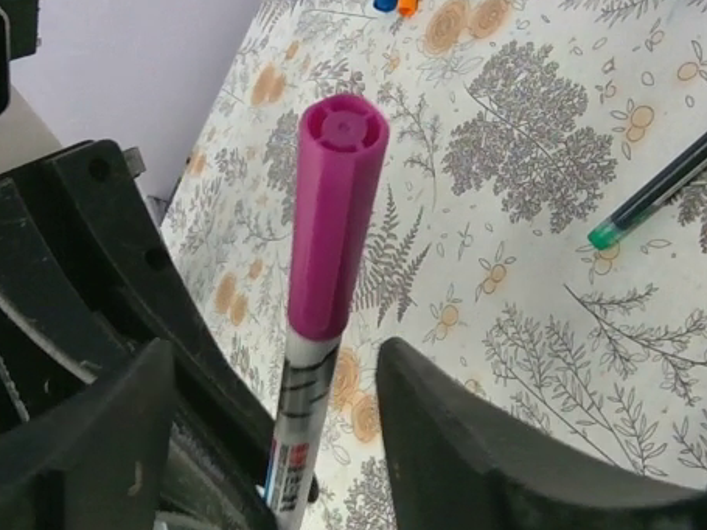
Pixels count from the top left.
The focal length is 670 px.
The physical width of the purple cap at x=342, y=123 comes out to 0.01 meters.
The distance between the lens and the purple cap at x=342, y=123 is 0.09 meters.
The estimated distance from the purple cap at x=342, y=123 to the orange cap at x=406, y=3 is 0.42 meters.
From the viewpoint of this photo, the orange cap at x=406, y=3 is 0.47 meters away.
